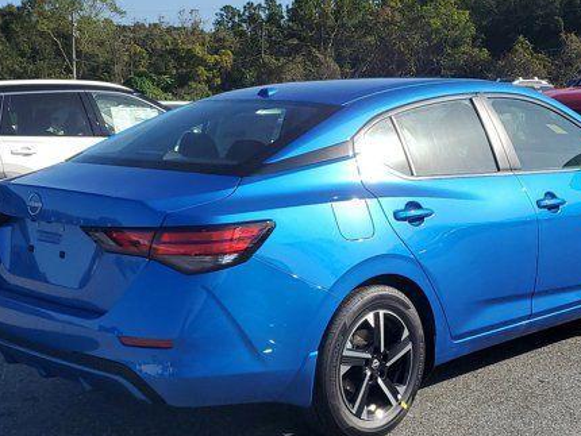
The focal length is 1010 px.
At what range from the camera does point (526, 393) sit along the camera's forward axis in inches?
201

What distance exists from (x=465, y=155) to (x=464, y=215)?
387 millimetres

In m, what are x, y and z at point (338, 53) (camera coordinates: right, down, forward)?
(3.07, -10.50, 65.01)

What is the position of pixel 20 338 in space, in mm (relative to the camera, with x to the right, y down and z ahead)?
(-1150, 515, 4383)

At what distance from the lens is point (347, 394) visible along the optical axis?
4.41 m

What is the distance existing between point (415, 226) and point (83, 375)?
1.59 m

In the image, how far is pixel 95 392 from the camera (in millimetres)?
5294

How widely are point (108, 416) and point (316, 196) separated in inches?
62.4

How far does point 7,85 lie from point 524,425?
6326mm

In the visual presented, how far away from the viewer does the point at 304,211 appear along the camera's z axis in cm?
419

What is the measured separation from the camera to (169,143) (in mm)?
4861

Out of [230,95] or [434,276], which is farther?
[230,95]

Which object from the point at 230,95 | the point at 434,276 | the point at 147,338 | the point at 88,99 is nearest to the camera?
the point at 147,338

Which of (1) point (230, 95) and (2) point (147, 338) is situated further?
(1) point (230, 95)

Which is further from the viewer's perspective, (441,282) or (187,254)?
(441,282)

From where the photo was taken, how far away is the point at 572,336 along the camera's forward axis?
6.19m

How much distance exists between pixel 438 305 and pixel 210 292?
1275 mm

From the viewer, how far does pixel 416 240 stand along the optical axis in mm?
4551

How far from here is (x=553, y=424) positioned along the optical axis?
4657 millimetres

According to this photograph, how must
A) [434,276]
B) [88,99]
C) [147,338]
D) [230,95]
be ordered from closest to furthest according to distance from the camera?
[147,338]
[434,276]
[230,95]
[88,99]

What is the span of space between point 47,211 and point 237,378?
109 centimetres

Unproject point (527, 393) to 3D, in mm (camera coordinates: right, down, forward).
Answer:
(1212, 898, 5114)

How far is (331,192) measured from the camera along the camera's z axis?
14.2 feet
